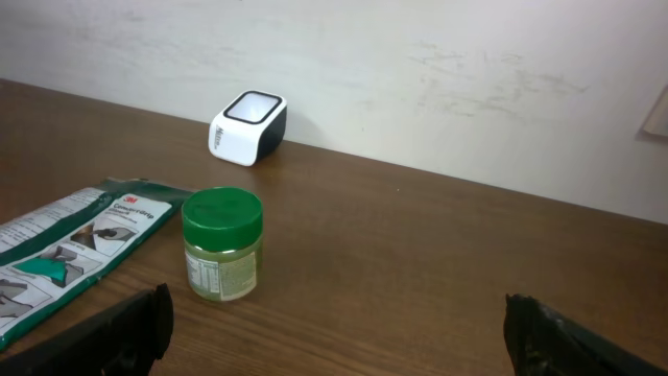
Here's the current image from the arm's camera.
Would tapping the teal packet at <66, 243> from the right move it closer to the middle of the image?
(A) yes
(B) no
(B) no
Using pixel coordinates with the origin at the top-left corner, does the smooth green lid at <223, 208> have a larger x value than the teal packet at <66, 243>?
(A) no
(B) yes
(B) yes
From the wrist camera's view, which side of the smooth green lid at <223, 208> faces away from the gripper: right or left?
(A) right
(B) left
(B) left
